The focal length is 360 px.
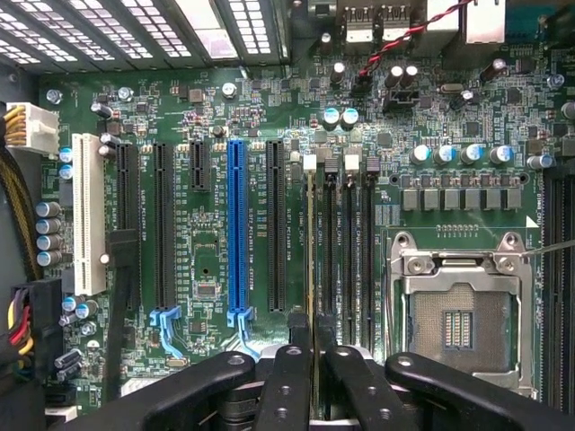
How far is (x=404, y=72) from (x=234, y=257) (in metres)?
0.129

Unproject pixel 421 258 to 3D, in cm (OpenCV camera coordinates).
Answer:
(7.1, 2.0, 18.4)

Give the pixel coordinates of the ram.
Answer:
[312, 268]

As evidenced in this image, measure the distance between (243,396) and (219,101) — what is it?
0.501 ft

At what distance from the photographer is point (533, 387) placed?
0.602 ft

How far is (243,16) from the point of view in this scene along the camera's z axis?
14.5 centimetres

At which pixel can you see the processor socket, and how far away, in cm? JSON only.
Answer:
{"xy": [459, 315], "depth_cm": 18.6}

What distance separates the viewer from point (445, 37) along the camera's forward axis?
0.165 metres

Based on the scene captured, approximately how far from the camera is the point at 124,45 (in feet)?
0.555

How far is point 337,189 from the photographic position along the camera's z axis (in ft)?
0.619

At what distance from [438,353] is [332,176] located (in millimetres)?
109

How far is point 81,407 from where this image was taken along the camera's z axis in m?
0.204

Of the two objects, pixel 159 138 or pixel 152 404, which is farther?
pixel 159 138

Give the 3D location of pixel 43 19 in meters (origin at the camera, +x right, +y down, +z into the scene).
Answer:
(-0.101, -0.084, 0.146)

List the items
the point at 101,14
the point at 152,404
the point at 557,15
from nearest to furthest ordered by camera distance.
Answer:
the point at 152,404 → the point at 101,14 → the point at 557,15

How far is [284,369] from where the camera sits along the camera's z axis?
0.318 ft

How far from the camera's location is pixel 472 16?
0.157m

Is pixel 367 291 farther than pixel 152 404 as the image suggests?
Yes

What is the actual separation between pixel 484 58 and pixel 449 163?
53mm
